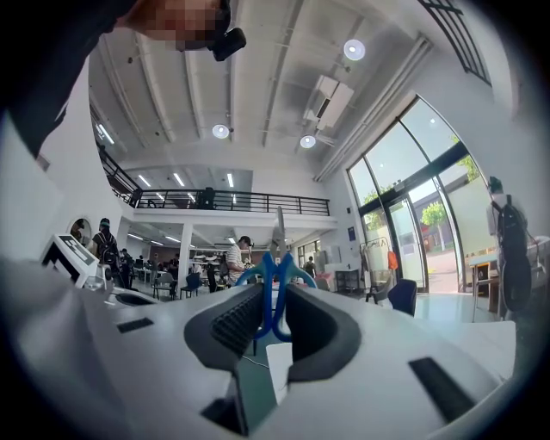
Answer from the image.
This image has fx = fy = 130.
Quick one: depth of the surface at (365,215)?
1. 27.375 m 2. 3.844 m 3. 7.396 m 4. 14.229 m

2. 3.844 m

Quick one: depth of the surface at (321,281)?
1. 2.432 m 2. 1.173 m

1. 2.432 m

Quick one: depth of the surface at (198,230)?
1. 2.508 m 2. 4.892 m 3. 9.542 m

2. 4.892 m

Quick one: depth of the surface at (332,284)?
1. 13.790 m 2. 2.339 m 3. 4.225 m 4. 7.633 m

3. 4.225 m

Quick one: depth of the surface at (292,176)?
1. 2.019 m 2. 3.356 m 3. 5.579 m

3. 5.579 m

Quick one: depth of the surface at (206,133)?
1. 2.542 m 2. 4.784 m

2. 4.784 m

